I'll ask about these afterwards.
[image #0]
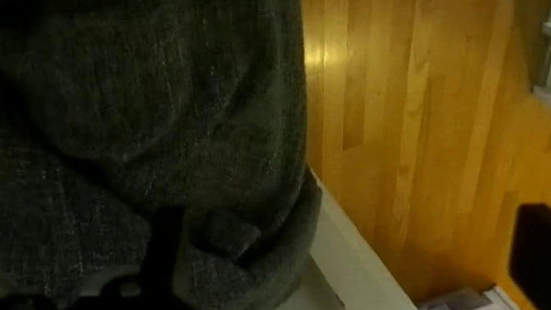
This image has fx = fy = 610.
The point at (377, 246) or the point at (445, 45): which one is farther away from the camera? the point at (377, 246)
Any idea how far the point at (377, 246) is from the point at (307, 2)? 0.84 m
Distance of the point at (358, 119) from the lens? 1.49 m
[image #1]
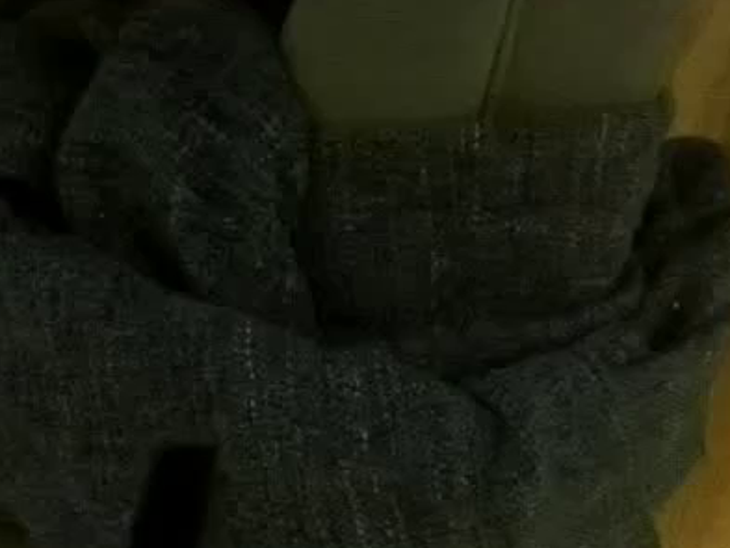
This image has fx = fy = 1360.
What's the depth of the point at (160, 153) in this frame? 0.55 m
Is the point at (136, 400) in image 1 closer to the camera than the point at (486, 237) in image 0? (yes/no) yes
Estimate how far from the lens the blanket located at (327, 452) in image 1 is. 0.52 m
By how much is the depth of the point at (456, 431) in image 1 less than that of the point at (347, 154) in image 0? 1.02 m
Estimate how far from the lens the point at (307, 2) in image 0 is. 1.26 m
